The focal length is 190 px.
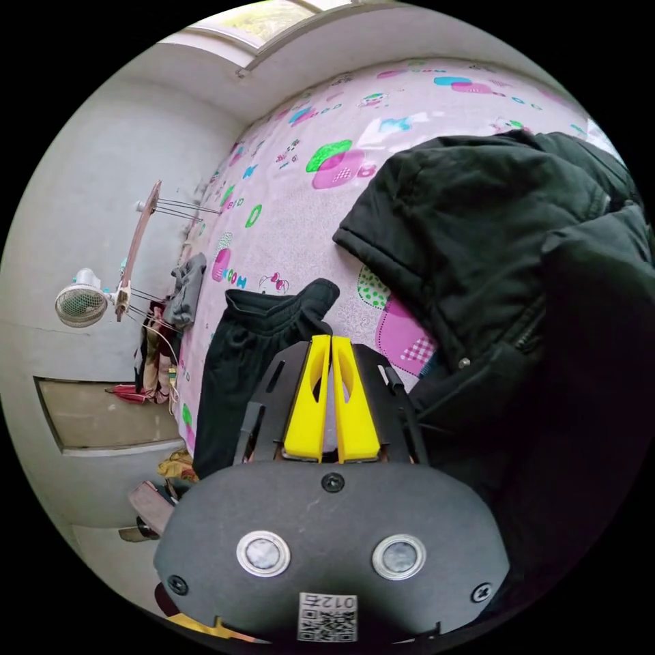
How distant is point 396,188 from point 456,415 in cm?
33.5

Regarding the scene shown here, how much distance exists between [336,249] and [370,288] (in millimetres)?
125

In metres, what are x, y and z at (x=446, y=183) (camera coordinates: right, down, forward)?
(0.146, -0.189, 0.168)

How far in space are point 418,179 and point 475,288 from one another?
0.568 feet

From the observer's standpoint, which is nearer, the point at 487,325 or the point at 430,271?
the point at 487,325

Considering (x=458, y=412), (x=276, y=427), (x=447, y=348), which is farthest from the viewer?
(x=447, y=348)

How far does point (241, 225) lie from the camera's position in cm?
65.1

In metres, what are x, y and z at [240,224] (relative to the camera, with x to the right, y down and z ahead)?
(-0.365, -0.455, 0.663)

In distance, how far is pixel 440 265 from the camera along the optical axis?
21.0 cm

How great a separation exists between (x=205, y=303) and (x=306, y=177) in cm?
66.3

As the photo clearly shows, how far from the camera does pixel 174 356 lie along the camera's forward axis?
0.957 meters

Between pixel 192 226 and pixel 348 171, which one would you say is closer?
pixel 348 171

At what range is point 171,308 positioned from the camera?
0.827m

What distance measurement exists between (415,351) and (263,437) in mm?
267

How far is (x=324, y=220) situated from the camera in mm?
404

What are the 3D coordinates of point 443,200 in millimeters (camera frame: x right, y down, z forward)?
(144, -169, 181)

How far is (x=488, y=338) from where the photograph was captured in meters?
0.144

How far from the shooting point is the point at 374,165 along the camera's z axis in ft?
1.125

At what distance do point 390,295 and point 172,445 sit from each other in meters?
3.074

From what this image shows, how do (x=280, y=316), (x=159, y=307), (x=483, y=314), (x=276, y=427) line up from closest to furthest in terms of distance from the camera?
(x=276, y=427) → (x=483, y=314) → (x=280, y=316) → (x=159, y=307)

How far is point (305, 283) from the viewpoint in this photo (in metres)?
0.414

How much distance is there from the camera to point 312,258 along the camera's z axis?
411mm

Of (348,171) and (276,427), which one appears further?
(348,171)
